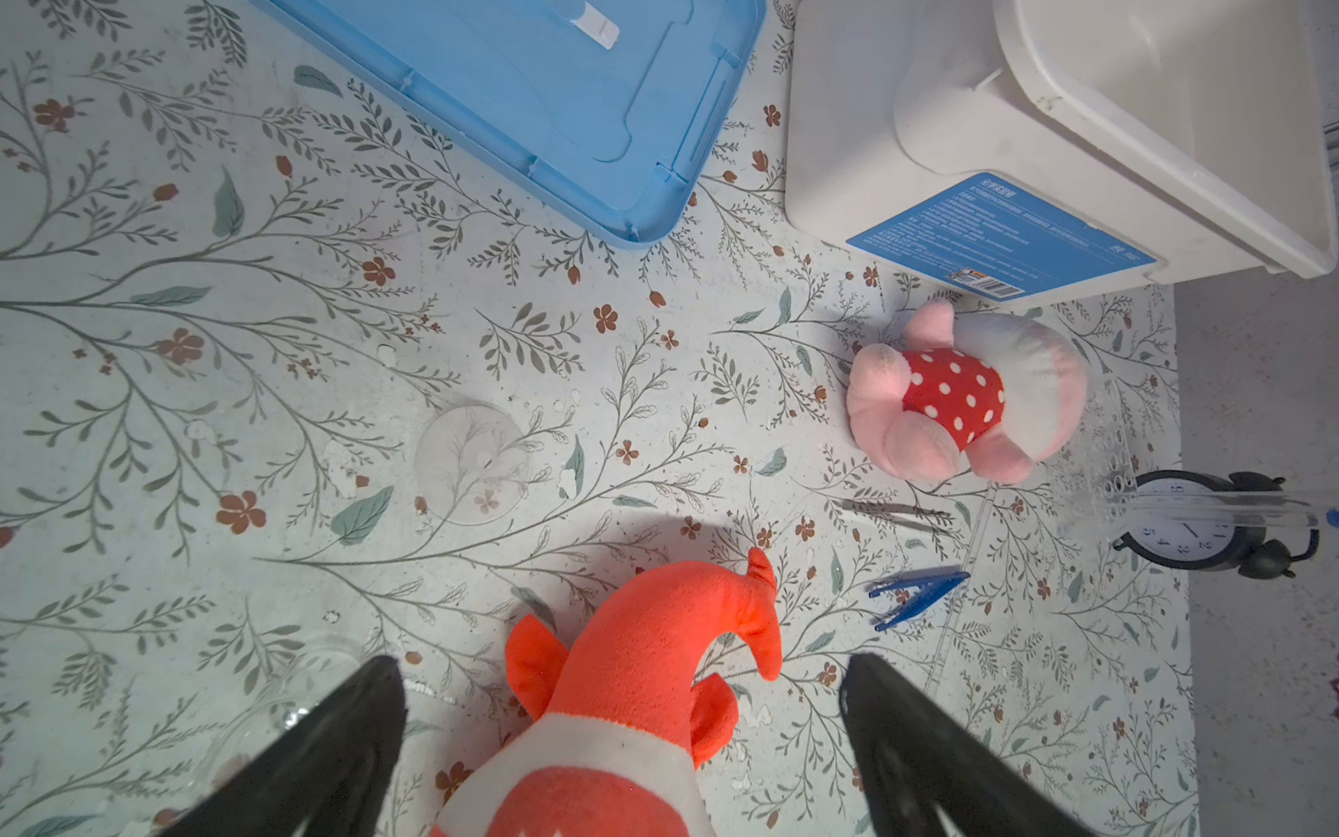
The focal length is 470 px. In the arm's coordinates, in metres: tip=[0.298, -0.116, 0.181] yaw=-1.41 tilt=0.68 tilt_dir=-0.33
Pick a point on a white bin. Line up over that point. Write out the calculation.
White bin: pixel (1043, 149)
Where the gripper would land: (509, 552)
Gap right in the picture ≈ 0.240 m
Gap up in the picture ≈ 0.190 m
Picture right, in the arm's axes = (cos(yaw), sin(yaw)) = (cos(-1.41), sin(-1.41)) = (0.160, -0.987)
Picture up, in the arm's axes = (-sin(yaw), cos(yaw)) = (0.987, 0.160)
Move = gap right × picture right + gap up × picture up = 0.240 × (0.160, -0.987) + 0.190 × (0.987, 0.160) = (0.226, -0.206) m
Target = tip + move = (0.298, -0.116) + (0.226, -0.206) = (0.524, -0.322) m
Length of the move = √(0.226² + (-0.206)²) = 0.306 m
Already lined up (within 0.02 m)? 0.306 ≥ 0.02, so no
